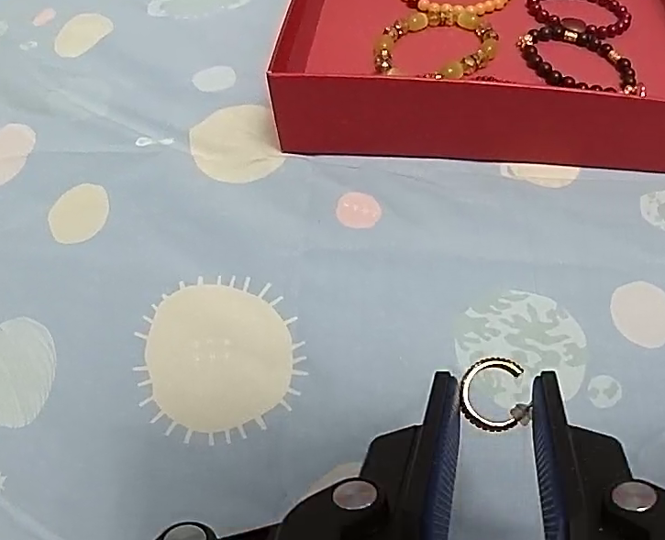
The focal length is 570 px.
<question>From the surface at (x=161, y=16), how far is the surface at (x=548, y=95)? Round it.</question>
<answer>A straight line from the surface at (x=161, y=16) to the surface at (x=548, y=95) would be 25 cm long.</answer>
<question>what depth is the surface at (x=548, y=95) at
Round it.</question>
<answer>The surface at (x=548, y=95) lies at roughly 21 cm from the camera.</answer>
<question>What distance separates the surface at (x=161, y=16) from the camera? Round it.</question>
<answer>The surface at (x=161, y=16) lies at roughly 33 cm from the camera.</answer>
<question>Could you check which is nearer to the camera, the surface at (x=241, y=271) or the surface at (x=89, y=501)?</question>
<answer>The nearer to the camera, of the surface at (x=241, y=271) and the surface at (x=89, y=501), is the surface at (x=89, y=501).</answer>
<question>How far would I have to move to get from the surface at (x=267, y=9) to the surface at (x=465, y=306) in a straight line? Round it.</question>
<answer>The direct distance between the surface at (x=267, y=9) and the surface at (x=465, y=306) works out to 22 cm.</answer>
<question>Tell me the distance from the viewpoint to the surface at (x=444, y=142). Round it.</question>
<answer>The distance from the camera to the surface at (x=444, y=142) is 24 cm.</answer>
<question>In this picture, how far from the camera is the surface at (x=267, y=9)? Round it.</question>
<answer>The scene depth at the surface at (x=267, y=9) is 32 cm.</answer>
